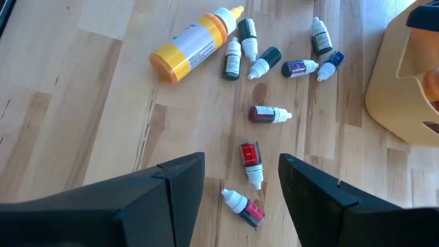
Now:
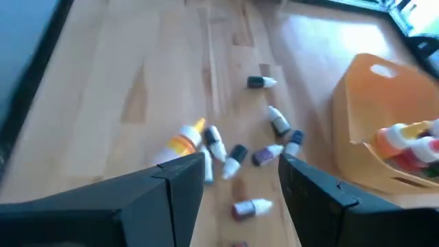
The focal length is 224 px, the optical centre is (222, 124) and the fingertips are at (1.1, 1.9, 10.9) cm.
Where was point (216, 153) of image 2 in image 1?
[247, 50]
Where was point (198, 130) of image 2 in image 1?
[235, 16]
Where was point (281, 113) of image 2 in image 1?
[326, 29]
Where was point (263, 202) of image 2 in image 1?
[284, 112]
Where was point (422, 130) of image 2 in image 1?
out of view
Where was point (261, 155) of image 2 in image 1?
[294, 66]
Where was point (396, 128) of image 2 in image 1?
out of view
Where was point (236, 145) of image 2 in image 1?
[271, 48]
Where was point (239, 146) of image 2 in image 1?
[274, 49]
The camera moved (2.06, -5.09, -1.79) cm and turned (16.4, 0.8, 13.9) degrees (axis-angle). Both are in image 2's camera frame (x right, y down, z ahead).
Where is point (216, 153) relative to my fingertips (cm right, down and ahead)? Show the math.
Match in image 1: (247, 50)
Lens distortion: small
Without the rotation = (247, 50) rotated by (-16.4, -0.8, -13.9) degrees = (233, 113)
Shift in y = 113 - 153 = -40 px
Pixels from centre = 113 - 124 = -11 px
Depth = (focal length * move down - pixels from centre * move ahead) / shift = (224 * (-5.09) - (-11) * (-1.79)) / (-40) = (-1140.16 - 19.69) / (-40) = -1159.85 / (-40) = 29.0 cm
Right of the camera = (x - centre x) * depth / focal length = (216 - 222) * 29.0 / 224 = -0.8 cm
Down from the camera = (y - centre y) * depth / focal length = (153 - 124) * 29.0 / 224 = 3.8 cm
From the fingertips = (right, down, depth) - fingertips = (-0.8, 3.8, 29.0) - (1.1, 1.9, 10.9) = (-1.9, 1.9, 18.1) cm
Is that point where the fingertips would close? no
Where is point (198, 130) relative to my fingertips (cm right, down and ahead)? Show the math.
Match in image 1: (235, 16)
Lens distortion: small
Without the rotation = (235, 16) rotated by (-16.4, -0.8, -13.9) degrees = (214, 87)
Shift in y = 87 - 130 = -43 px
Pixels from centre = 87 - 124 = -37 px
Depth = (focal length * move down - pixels from centre * move ahead) / shift = (224 * (-5.09) - (-37) * (-1.79)) / (-43) = (-1140.16 - 66.23) / (-43) = -1206.39 / (-43) = 28.1 cm
Right of the camera = (x - centre x) * depth / focal length = (198 - 222) * 28.1 / 224 = -3.0 cm
Down from the camera = (y - centre y) * depth / focal length = (130 - 124) * 28.1 / 224 = 0.8 cm
From the fingertips = (right, down, depth) - fingertips = (-3.0, 0.8, 28.1) - (1.1, 1.9, 10.9) = (-4.1, -1.1, 17.2) cm
Is that point where the fingertips would close? no
